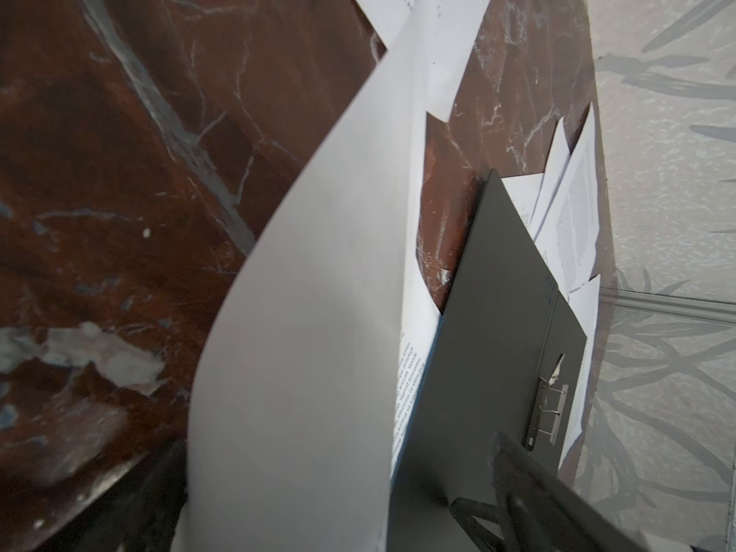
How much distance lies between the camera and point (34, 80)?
66mm

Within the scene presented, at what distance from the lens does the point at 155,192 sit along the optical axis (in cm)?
8.6

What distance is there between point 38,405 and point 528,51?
0.35 meters

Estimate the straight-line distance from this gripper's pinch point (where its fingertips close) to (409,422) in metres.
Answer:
0.12

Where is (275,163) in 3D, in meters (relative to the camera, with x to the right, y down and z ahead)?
(-0.035, -0.039, 0.113)

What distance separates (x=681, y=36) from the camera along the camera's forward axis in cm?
39.1

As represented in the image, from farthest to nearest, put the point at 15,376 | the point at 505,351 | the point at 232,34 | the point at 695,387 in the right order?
1. the point at 695,387
2. the point at 505,351
3. the point at 232,34
4. the point at 15,376

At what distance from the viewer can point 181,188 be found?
91mm

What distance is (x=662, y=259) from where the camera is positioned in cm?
70.0

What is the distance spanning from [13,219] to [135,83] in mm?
45

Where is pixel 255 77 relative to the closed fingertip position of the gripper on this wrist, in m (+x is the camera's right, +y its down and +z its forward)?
(-0.029, -0.115, 0.011)

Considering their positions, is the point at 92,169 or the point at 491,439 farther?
the point at 491,439

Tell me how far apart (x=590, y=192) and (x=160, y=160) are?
1.790ft

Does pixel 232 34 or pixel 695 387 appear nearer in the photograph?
pixel 232 34

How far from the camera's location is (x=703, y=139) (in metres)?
0.48

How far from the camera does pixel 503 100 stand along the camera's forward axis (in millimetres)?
246

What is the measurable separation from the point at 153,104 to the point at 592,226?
592 mm

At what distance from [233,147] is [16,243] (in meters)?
0.06

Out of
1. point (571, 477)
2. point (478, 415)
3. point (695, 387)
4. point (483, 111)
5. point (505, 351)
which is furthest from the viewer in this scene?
point (695, 387)

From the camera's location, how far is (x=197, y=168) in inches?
3.70

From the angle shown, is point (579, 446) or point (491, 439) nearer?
point (491, 439)

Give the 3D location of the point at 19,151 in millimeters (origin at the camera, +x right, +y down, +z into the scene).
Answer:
(-83, -28, 65)

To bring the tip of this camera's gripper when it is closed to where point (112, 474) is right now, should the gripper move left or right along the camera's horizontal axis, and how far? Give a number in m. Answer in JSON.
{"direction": "left", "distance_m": 0.067}

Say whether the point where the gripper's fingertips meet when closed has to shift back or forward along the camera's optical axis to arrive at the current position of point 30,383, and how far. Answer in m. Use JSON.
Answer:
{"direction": "back", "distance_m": 0.023}

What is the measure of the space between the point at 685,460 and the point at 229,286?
93.8 centimetres

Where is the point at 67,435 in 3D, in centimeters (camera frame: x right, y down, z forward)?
(-8.3, 4.1, 7.7)

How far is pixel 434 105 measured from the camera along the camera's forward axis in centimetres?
18.1
